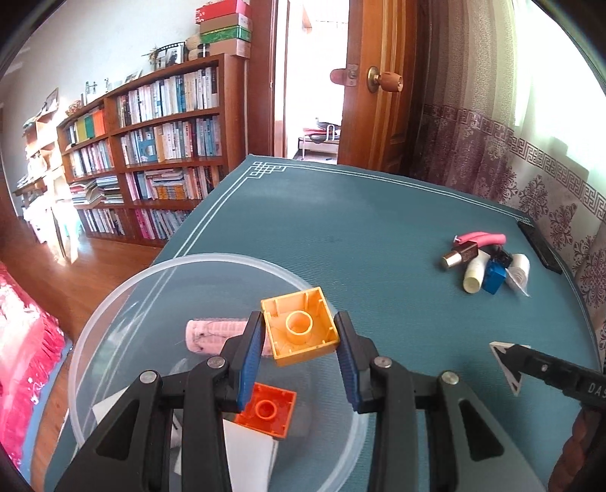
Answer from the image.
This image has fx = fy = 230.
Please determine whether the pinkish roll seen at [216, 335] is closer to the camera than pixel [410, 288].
yes
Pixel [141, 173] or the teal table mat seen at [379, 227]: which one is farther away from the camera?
Pixel [141, 173], I'd say.
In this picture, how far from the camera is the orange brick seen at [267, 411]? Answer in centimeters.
That's 11.9 centimeters.
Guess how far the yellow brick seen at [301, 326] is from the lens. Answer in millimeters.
120 millimeters.
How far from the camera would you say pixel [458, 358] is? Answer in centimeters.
I'd estimate 16.1 centimeters.
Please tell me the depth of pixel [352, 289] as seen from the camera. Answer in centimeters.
I'd say 22.1 centimeters.
